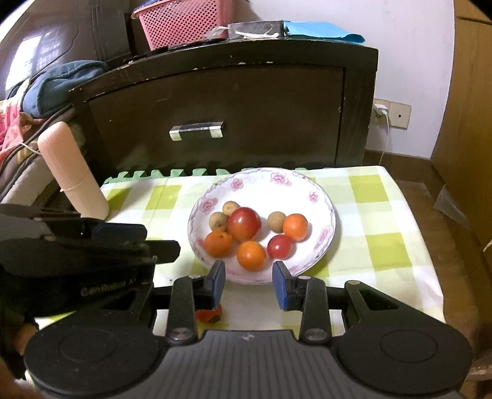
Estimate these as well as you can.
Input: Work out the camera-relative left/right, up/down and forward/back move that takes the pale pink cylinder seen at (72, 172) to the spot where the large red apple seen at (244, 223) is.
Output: right: 260 millimetres; down: 74 millimetres; back: 0 millimetres
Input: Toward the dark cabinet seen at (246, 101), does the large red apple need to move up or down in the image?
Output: up
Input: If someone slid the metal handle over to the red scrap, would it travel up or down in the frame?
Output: down
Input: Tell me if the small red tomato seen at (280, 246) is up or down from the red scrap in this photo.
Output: up
